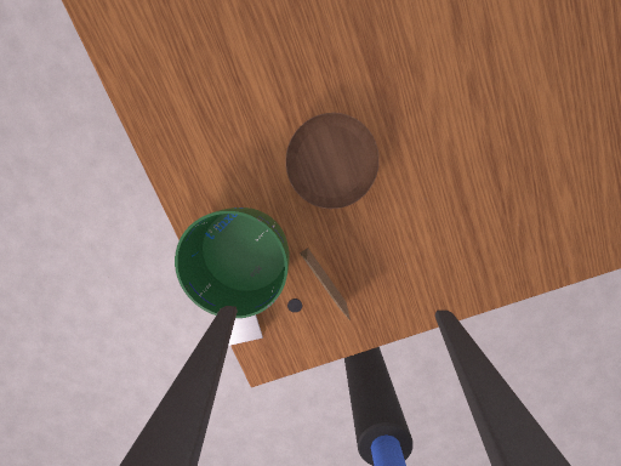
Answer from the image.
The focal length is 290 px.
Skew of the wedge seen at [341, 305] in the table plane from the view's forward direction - 39 deg
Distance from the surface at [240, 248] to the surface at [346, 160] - 19.1cm
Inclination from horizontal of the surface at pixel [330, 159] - 0 deg
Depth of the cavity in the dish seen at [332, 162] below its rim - 2.2cm
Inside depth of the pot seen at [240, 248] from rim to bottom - 6.8cm
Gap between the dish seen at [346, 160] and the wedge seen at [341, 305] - 6.4cm
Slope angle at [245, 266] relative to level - 0 deg
